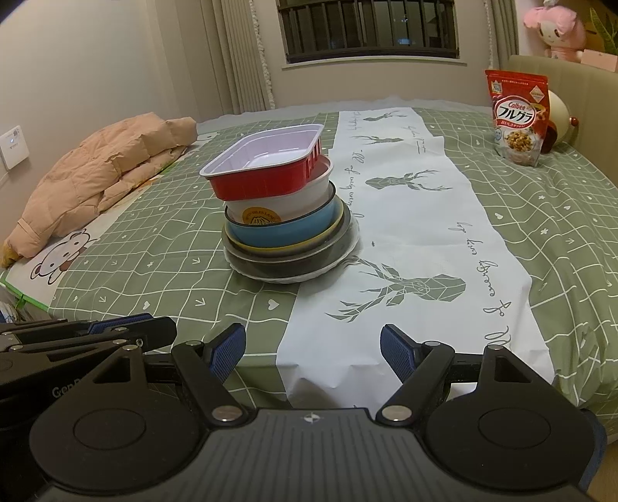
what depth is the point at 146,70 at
Maybe 123.3cm.
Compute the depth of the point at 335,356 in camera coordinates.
Approximately 25.9cm.
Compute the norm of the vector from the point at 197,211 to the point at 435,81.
I'd say 211.3cm.
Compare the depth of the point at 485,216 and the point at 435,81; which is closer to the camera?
That would be the point at 485,216.
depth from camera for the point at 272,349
Looks like 28.3cm.
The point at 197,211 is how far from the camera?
Around 54.9cm.
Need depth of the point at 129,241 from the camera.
About 51.4cm.
